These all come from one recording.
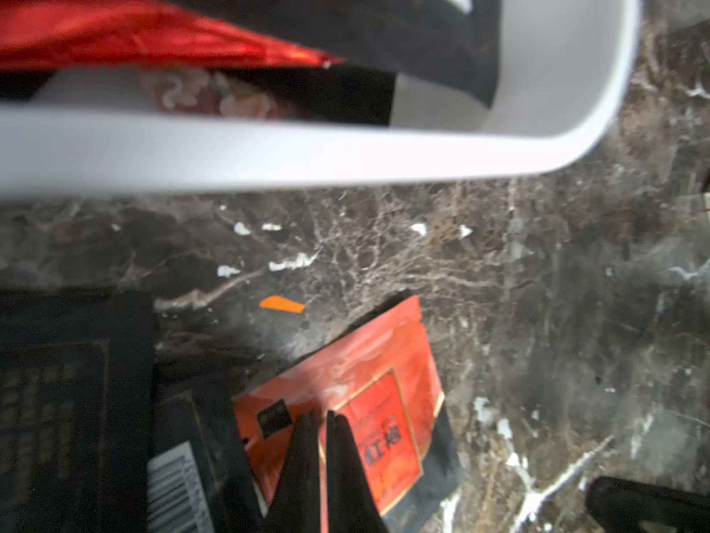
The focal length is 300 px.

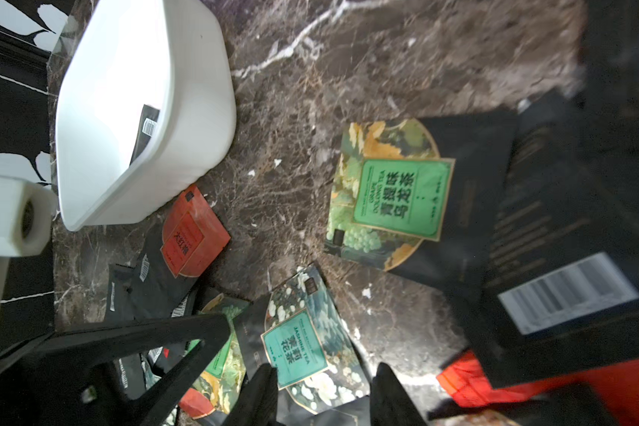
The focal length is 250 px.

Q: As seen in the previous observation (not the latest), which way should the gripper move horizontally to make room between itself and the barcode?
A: Right
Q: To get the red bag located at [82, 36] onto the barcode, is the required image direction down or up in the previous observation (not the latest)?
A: Down
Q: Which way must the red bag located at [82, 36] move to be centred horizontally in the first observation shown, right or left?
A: Right
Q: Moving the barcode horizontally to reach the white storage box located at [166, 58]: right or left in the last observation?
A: Left
